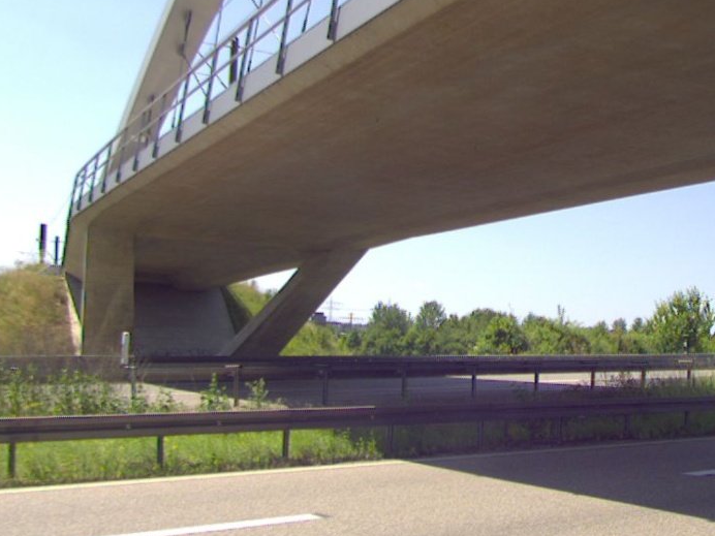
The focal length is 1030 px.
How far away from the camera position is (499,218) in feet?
107

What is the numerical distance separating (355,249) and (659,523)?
32.8 m

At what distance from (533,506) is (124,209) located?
25.6 metres

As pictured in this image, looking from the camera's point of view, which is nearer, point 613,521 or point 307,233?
point 613,521

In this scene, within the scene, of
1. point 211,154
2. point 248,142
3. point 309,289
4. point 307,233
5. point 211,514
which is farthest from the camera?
point 309,289

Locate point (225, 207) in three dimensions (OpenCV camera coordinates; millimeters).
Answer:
(-4045, -1792, 32867)

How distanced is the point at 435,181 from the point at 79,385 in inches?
477

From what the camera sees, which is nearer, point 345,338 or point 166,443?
point 166,443

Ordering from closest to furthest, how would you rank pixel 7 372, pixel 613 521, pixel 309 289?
pixel 613 521, pixel 7 372, pixel 309 289

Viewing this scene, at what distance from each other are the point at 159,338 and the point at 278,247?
12.6m

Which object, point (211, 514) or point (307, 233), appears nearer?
point (211, 514)

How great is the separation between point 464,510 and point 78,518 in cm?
367

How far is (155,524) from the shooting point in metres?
9.36

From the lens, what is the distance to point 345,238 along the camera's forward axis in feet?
130

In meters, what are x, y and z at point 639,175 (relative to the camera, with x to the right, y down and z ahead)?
(6.66, -2.11, 23.93)

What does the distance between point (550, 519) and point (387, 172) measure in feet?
55.5

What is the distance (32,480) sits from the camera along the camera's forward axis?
41.8ft

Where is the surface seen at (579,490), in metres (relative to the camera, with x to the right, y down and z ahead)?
(2.53, 2.44, 11.39)

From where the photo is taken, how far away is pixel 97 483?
12537 millimetres

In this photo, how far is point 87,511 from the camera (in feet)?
33.4

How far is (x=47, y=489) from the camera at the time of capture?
12092mm

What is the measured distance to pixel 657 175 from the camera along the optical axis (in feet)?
77.5

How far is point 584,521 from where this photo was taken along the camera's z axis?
9175mm
